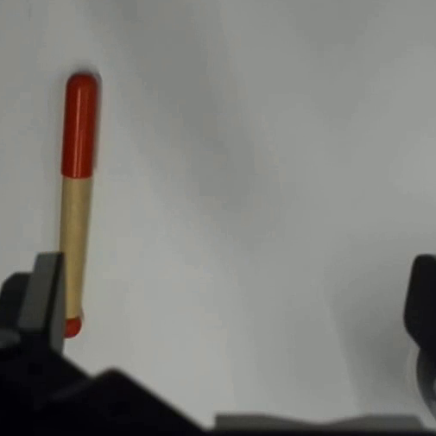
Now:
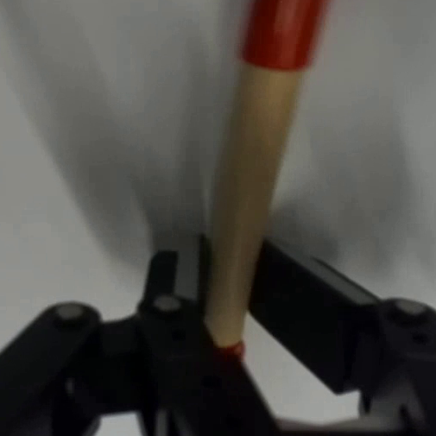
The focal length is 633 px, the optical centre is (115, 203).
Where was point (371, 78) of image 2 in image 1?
[122, 184]
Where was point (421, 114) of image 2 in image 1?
[145, 202]
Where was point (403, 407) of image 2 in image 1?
on the gripper
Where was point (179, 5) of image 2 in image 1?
[38, 145]
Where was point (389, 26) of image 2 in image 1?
[127, 162]
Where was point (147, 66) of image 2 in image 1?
[23, 170]
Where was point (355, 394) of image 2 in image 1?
on the gripper
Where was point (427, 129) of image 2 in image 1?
[148, 209]
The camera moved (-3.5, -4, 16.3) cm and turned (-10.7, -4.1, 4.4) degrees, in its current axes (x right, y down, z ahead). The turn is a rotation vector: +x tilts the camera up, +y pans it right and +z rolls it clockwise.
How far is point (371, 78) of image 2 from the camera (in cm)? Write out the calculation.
In image 1: (122, 184)
Lens distortion: small
Without the rotation = (122, 184) rotated by (10.7, 4.1, -4.4) degrees = (162, 61)
Parallax in x = 162 - 371 = -209 px
Pixels from centre = 162 - 115 = 47 px
Depth = (focal length * move right - pixels from centre * move ahead) / parallax = (633 * (-3.5) - 47 * 16.3) / (-209) = (-2215.5 - 766.1) / (-209) = -2981.6 / (-209) = 14.3 cm
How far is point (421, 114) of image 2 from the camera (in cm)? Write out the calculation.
In image 1: (145, 202)
Lens distortion: small
Without the rotation = (145, 202) rotated by (10.7, 4.1, -4.4) degrees = (187, 78)
Parallax in x = 187 - 421 = -234 px
Pixels from centre = 187 - 115 = 72 px
Depth = (focal length * move right - pixels from centre * move ahead) / parallax = (633 * (-3.5) - 72 * 16.3) / (-234) = (-2215.5 - 1173.6) / (-234) = -3389.1 / (-234) = 14.5 cm
